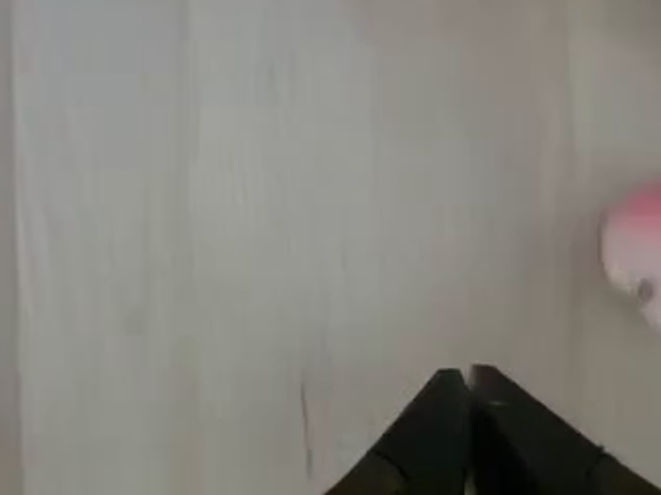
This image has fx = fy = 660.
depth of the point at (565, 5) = 15.5 cm
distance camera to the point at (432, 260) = 15.6 cm
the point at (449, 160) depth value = 15.7 cm
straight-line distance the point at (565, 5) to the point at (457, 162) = 4.5 cm
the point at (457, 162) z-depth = 15.7 cm
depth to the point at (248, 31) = 17.1 cm
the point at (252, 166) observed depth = 16.8 cm
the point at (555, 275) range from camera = 14.9 cm
